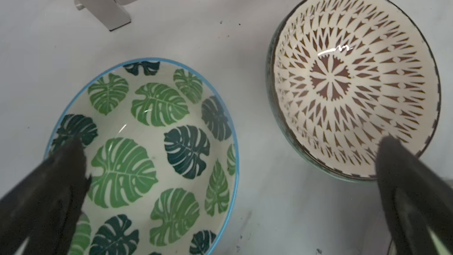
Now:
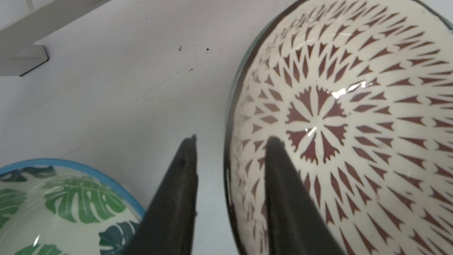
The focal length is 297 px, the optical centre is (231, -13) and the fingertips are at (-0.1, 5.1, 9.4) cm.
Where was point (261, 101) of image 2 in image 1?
[295, 51]
